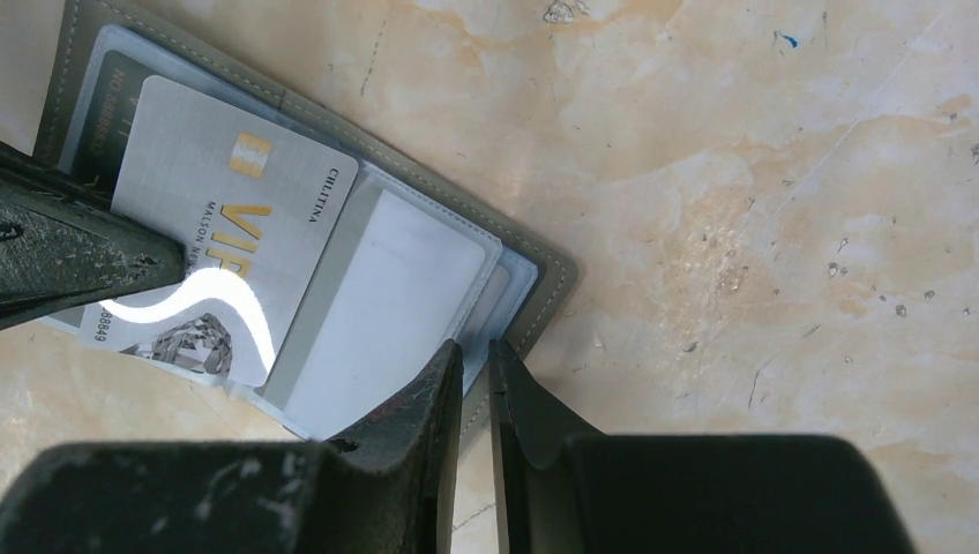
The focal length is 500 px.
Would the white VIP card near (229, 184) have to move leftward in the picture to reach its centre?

no

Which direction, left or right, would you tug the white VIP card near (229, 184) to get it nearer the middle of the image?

right

